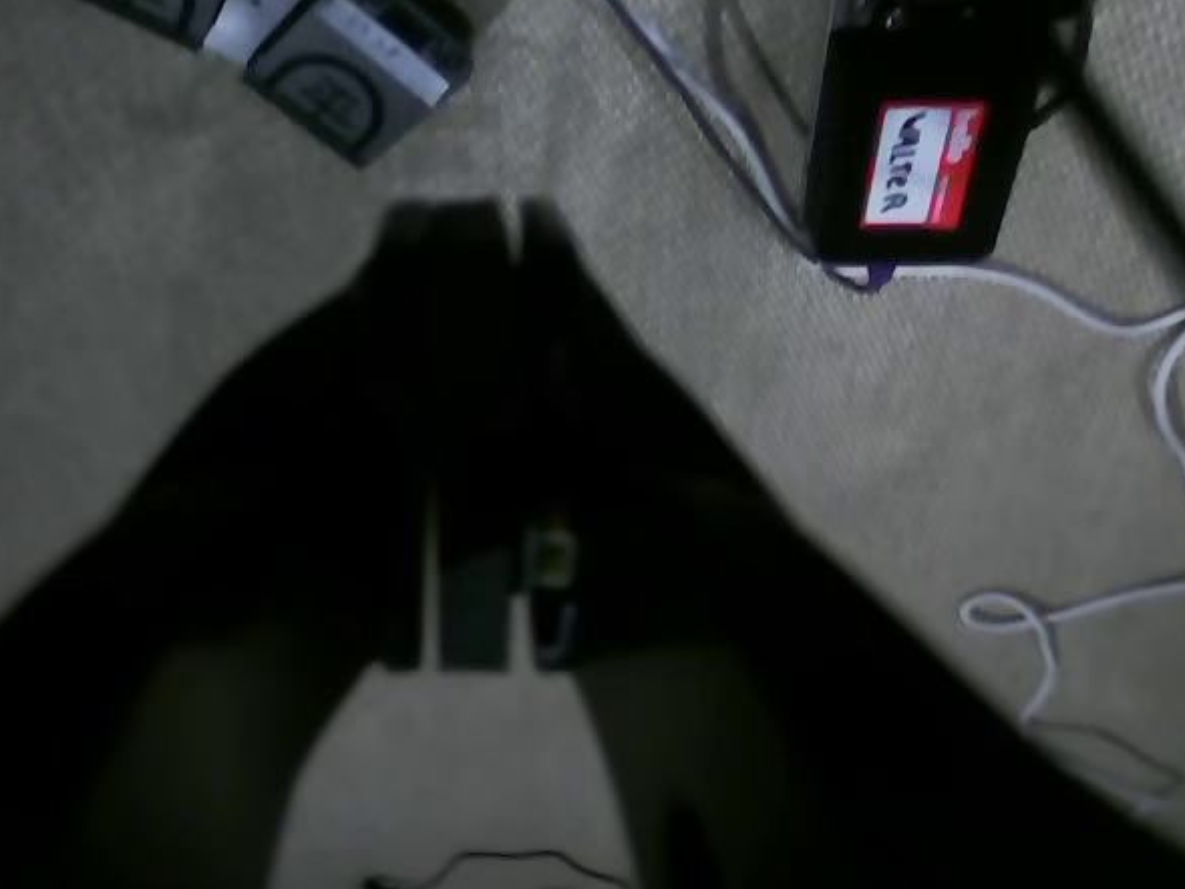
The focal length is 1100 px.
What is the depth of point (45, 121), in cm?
61.1
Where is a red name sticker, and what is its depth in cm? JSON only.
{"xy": [932, 131], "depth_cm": 53.4}
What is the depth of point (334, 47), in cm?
53.8
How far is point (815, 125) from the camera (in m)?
0.569
